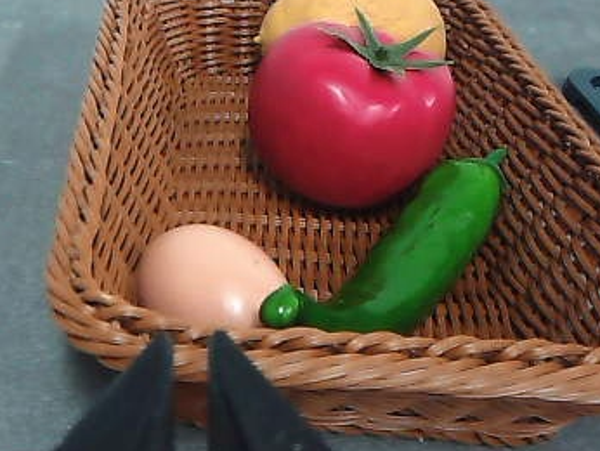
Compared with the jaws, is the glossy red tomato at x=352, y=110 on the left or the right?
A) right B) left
A
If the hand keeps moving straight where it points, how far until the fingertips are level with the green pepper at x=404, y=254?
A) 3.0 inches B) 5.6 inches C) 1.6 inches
B
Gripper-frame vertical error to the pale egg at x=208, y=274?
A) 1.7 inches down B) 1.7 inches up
A
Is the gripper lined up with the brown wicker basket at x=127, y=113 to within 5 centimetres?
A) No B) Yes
B
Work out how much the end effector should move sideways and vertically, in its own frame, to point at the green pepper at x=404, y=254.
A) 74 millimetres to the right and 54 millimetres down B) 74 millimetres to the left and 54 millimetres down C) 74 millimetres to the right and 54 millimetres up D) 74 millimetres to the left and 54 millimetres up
A
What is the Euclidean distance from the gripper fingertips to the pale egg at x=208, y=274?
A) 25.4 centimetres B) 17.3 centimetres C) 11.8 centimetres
C
